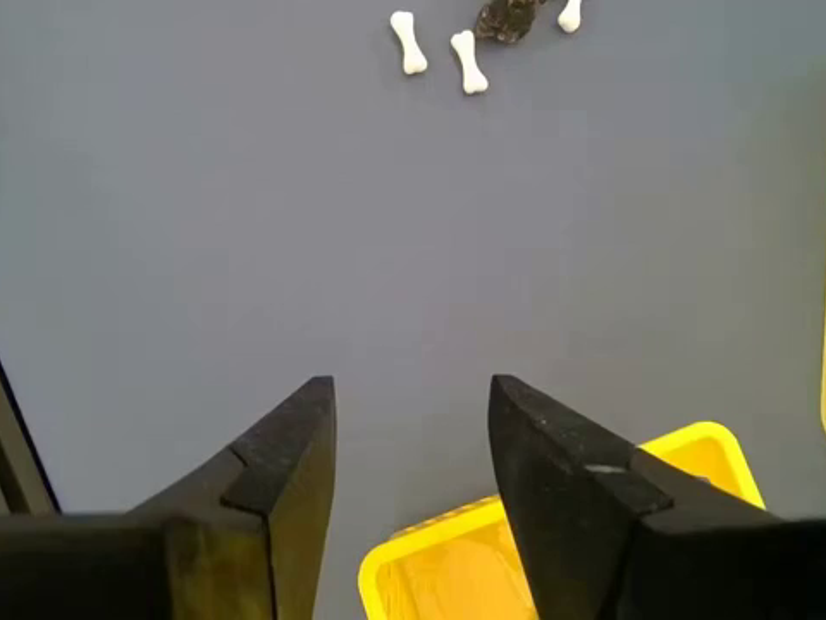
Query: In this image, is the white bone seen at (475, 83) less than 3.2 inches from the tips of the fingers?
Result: No.
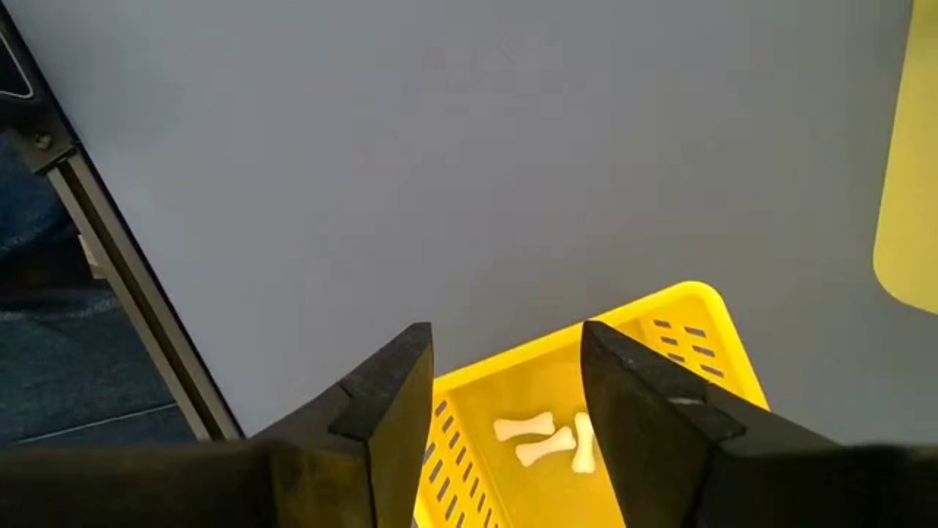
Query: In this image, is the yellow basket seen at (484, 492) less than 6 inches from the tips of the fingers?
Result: Yes.
